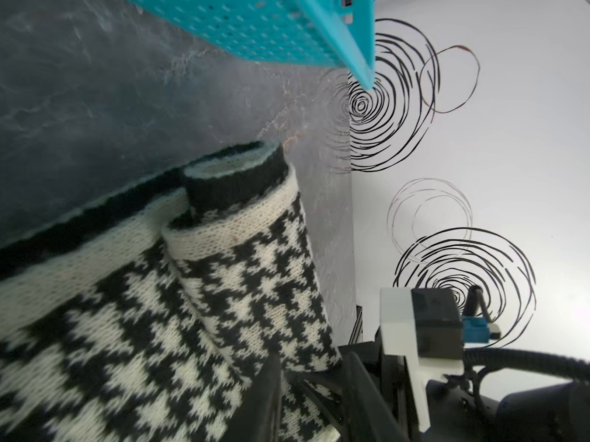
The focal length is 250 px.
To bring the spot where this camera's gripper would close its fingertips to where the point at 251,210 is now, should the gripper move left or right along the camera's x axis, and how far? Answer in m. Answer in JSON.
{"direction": "left", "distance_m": 0.026}

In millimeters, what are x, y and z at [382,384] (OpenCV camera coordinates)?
(70, 123, 192)

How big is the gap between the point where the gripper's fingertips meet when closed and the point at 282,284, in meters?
0.051

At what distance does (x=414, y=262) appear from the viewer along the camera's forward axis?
0.614m

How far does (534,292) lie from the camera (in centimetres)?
51.6

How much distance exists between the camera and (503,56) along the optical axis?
0.472m

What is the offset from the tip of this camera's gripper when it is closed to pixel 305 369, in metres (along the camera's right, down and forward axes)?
(0.002, 0.056, 0.095)

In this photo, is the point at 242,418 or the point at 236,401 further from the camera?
the point at 236,401

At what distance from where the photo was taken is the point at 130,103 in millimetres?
125

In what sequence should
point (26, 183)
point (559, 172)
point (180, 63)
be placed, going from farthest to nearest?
point (559, 172) > point (180, 63) > point (26, 183)

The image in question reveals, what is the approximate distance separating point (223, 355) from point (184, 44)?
0.595ft

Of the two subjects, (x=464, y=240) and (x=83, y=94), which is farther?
(x=464, y=240)

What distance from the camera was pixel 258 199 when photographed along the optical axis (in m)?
0.115

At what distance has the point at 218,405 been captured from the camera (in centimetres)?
16.9

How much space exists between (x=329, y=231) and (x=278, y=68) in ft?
0.849

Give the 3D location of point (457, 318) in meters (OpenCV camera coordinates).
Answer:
(0.096, 0.054, 0.139)

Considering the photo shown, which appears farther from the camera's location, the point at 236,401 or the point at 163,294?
the point at 236,401

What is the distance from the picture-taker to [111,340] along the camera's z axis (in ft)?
0.375

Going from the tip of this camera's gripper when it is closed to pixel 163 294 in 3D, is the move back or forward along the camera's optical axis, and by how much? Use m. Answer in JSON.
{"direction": "forward", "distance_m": 0.037}

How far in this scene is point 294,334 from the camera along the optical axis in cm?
16.9

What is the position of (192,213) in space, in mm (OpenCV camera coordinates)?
(-48, -3, 120)

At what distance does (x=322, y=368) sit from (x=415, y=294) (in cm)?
9.3

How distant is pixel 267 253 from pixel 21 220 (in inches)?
3.56

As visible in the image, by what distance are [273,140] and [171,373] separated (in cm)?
19.4

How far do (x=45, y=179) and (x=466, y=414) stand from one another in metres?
0.295

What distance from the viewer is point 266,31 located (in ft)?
0.432

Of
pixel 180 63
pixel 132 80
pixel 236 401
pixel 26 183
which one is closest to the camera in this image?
pixel 26 183
